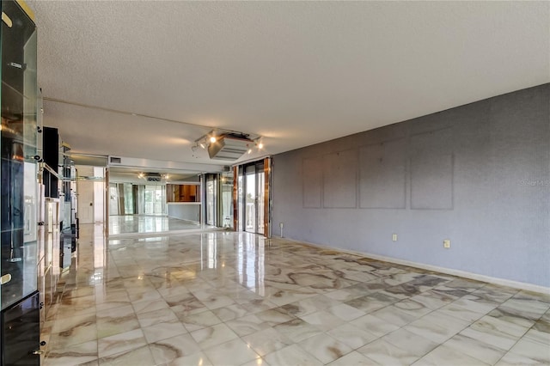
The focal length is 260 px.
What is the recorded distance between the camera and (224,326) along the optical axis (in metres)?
2.61

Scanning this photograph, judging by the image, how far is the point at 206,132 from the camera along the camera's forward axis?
582 centimetres

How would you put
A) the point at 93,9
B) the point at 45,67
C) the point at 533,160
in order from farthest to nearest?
the point at 533,160 > the point at 45,67 > the point at 93,9

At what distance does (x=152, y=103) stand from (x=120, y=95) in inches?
17.1

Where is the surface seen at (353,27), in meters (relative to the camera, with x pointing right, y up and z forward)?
(0.68, 1.33, 2.28)

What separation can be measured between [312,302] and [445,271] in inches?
106

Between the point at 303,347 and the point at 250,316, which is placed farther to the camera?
the point at 250,316

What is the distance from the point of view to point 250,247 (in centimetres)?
697

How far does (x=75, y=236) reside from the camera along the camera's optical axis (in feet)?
18.2

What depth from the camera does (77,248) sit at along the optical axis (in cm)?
681

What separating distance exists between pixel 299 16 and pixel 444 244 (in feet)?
14.0

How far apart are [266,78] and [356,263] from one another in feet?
12.4

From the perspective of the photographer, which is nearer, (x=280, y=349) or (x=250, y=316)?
(x=280, y=349)

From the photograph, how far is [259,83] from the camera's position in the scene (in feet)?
11.1

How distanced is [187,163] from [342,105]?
759cm

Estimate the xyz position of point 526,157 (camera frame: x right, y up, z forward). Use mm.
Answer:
(3453, 348, 3637)

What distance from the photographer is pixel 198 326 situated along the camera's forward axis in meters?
2.62

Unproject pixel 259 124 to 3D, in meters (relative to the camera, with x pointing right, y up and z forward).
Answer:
(-0.31, 1.15, 5.16)

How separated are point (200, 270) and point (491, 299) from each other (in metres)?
4.25

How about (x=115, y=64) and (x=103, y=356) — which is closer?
(x=103, y=356)

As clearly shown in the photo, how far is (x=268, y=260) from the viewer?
5395 millimetres

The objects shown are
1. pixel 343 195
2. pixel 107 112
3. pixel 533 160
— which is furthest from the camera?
pixel 343 195

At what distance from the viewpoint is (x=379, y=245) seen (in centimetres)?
548
